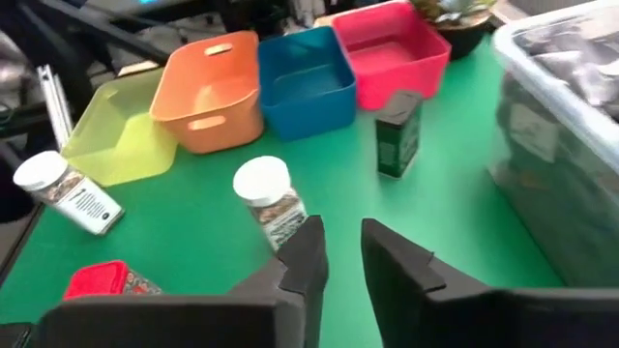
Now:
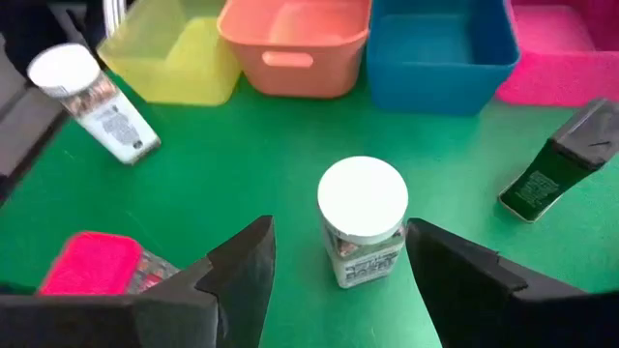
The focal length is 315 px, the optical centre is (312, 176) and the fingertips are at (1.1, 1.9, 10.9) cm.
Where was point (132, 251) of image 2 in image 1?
[120, 271]
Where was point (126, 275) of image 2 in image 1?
[120, 286]
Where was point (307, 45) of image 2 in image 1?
[217, 109]
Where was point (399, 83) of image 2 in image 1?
[289, 117]
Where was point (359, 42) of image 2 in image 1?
[253, 96]
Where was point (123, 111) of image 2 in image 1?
[90, 191]
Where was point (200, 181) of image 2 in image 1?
[162, 229]
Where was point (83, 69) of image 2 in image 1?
[55, 164]
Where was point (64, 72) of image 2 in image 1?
[41, 170]
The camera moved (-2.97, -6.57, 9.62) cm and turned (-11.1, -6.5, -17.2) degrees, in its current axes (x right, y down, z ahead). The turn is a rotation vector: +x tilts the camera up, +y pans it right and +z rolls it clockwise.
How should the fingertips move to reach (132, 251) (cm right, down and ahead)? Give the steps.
Same point in image 1: (120, 271)
Lens distortion: small
Without the rotation = (120, 271) rotated by (11.1, 6.5, 17.2) degrees = (160, 154)
Shift in y = 154 − 251 = -97 px
Pixels from centre = 154 − 176 = -22 px
Depth = (focal length × move down − pixels from centre × move ahead) ÷ shift = (315 × (-6.57) − (-22) × 9.62) ÷ (-97) = (-2069.55 − (-211.64)) ÷ (-97) = -1857.91 ÷ (-97) = 19.2 cm
Right of the camera ≈ -11.1 cm
Down from the camera ≈ 4.7 cm
Offset = (right, down, depth) − fingertips = (-11.1, 4.7, 19.2) − (1.1, 1.9, 10.9) = (-12.2, 2.8, 8.3) cm
Would the fingertips close on that exact spot? no
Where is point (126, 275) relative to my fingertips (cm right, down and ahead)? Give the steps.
Same point in image 1: (120, 286)
Lens distortion: small
Without the rotation = (120, 286) rotated by (11.1, 6.5, 17.2) degrees = (158, 167)
Shift in y = 167 − 275 = -108 px
Pixels from centre = 167 − 176 = -9 px
Depth = (focal length × move down − pixels from centre × move ahead) ÷ shift = (315 × (-6.57) − (-9) × 9.62) ÷ (-108) = (-2069.55 − (-86.58)) ÷ (-108) = -1982.97 ÷ (-108) = 18.4 cm
Right of the camera ≈ -11.0 cm
Down from the camera ≈ 5.9 cm
Offset = (right, down, depth) − fingertips = (-11.0, 5.9, 18.4) − (1.1, 1.9, 10.9) = (-12.1, 4.0, 7.5) cm
Would the fingertips close on that exact spot? no
